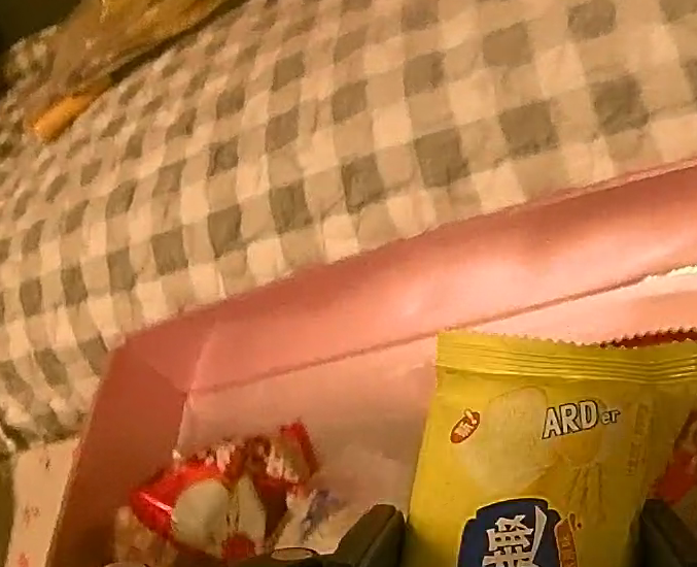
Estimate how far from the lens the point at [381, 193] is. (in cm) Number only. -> 26.7
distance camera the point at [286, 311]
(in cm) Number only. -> 28.3
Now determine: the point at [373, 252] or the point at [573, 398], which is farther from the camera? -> point at [373, 252]
